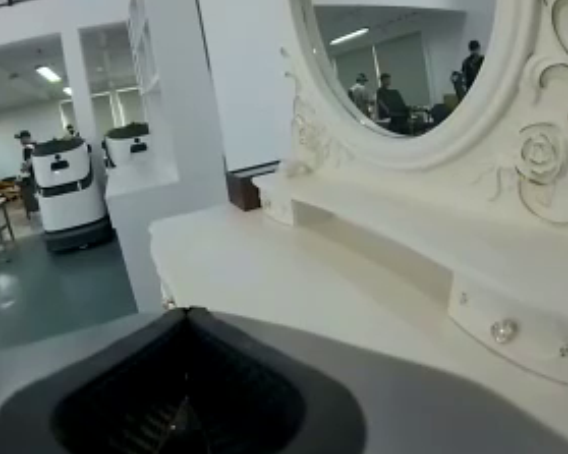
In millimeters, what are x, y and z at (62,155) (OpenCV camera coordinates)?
(-1891, -561, 2141)

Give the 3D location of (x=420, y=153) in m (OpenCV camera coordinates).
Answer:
(0.216, -0.106, 0.479)

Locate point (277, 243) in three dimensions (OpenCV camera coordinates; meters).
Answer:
(-0.012, 0.033, 0.645)

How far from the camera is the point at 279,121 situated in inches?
34.86

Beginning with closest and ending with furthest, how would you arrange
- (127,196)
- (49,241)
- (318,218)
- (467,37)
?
1. (467,37)
2. (318,218)
3. (127,196)
4. (49,241)

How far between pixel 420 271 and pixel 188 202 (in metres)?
1.136

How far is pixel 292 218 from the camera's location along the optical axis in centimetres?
70.0

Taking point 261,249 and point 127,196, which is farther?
point 127,196

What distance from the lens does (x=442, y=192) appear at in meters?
0.472

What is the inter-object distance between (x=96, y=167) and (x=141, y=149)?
67.2cm

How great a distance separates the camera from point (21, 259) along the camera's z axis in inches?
89.93

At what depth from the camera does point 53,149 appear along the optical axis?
2108 mm

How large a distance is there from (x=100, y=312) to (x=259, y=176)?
4.754ft

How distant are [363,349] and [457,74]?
0.382 m

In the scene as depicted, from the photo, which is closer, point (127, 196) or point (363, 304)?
point (363, 304)

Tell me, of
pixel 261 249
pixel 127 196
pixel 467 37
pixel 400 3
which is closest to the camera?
pixel 467 37

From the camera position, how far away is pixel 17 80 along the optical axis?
9.749 ft

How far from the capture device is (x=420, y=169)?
0.497 m

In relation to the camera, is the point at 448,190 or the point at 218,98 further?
the point at 218,98

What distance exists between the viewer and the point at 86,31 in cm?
255.3

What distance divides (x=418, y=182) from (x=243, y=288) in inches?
12.94

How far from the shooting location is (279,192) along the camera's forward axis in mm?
709

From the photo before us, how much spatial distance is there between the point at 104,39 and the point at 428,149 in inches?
163.39
